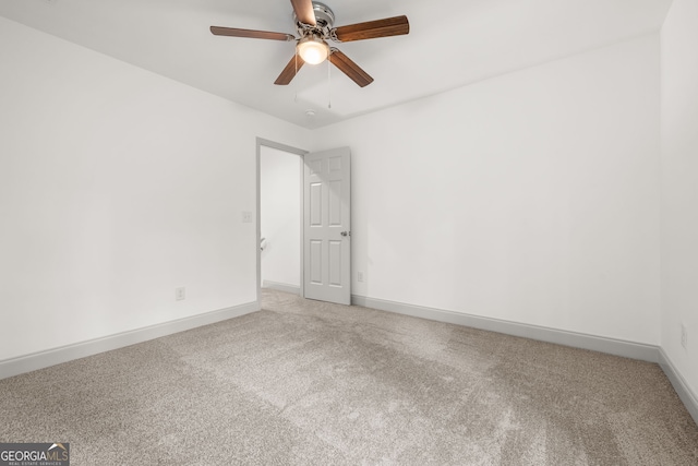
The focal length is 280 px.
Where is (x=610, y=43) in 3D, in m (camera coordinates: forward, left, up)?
(2.36, -2.16, 1.57)

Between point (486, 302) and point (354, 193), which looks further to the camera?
point (354, 193)

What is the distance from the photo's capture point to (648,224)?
2268 millimetres

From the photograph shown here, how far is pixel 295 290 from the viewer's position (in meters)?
4.71

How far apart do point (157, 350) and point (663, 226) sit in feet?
13.8

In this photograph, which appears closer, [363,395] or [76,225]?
[363,395]

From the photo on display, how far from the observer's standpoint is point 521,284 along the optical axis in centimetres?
280

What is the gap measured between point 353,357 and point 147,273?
6.99 ft

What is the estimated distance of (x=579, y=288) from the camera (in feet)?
8.29

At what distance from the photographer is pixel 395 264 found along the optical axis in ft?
12.0

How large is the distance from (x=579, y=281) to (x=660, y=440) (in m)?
1.37

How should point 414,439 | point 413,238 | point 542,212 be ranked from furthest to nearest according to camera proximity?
point 413,238 → point 542,212 → point 414,439

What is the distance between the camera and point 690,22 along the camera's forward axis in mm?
1667

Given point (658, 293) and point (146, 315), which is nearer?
point (658, 293)

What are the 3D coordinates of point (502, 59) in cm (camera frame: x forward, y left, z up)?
(258, -139, 157)

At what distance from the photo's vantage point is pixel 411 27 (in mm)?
2158

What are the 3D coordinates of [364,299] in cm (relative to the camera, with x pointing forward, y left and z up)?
(389, -22, -91)

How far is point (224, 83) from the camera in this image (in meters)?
3.03

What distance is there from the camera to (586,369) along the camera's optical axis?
7.00ft

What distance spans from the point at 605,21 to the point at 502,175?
1.30 metres

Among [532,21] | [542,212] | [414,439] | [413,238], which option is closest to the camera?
[414,439]

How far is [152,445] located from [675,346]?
3159 mm

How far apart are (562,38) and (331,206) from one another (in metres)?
2.93
